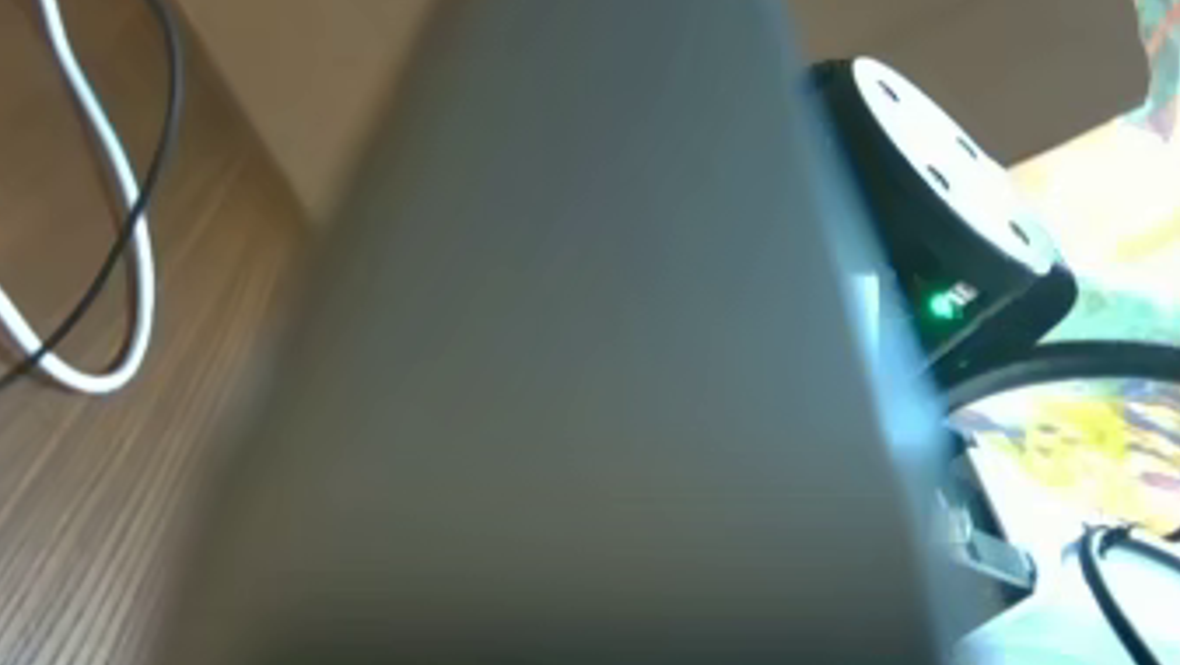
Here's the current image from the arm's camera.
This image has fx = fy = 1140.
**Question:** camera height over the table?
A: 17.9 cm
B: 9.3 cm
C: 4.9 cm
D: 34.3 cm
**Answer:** D

